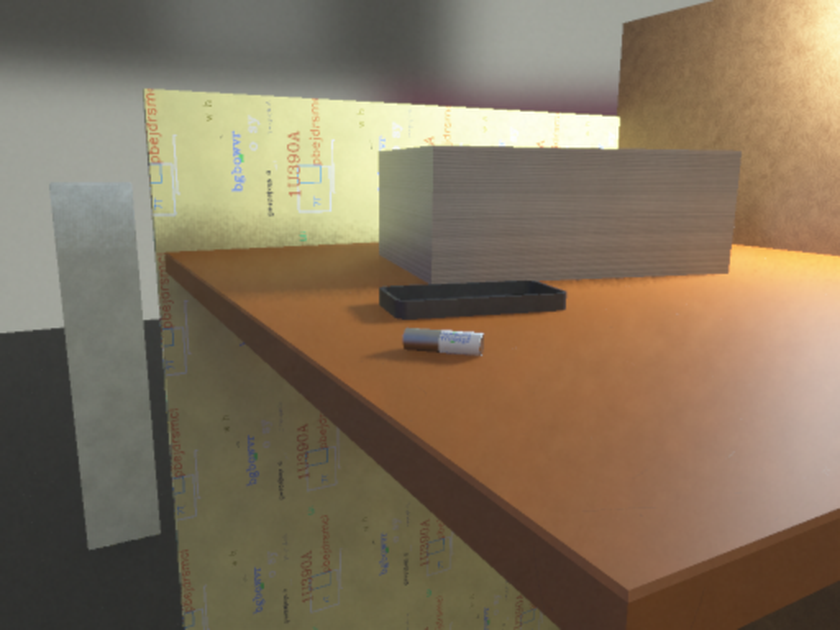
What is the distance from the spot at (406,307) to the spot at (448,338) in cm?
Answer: About 10.5 cm.
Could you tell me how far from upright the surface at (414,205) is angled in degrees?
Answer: About 0 deg.
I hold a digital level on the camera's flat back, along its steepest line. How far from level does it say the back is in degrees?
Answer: About 78 deg.
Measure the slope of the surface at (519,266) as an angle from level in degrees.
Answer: About 90 deg.
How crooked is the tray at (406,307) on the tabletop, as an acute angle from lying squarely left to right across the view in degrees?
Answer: About 17 deg.
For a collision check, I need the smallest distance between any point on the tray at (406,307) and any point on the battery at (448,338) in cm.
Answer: About 8.0 cm.
